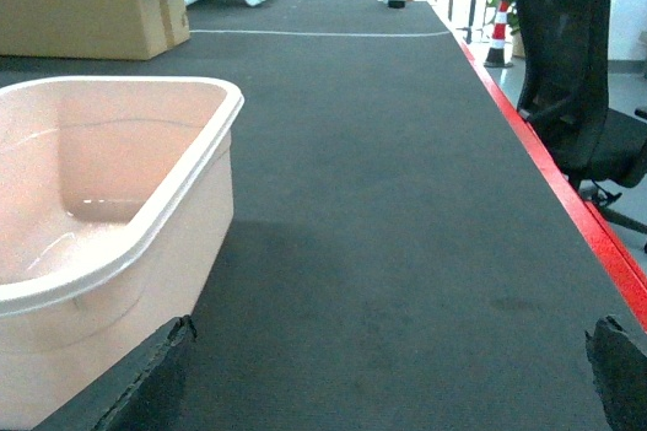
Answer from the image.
Centering the claw on the box at x=66, y=355 means moving it 155 millimeters left and 117 millimeters down.
